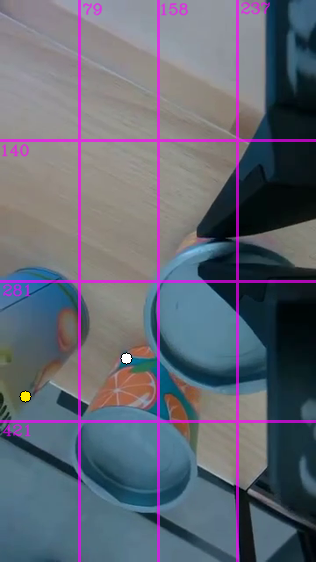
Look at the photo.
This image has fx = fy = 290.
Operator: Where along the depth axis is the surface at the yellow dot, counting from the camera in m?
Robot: 0.118 metres
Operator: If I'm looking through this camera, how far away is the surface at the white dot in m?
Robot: 0.164 metres
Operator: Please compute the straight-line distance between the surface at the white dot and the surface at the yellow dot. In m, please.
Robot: 0.060 metres
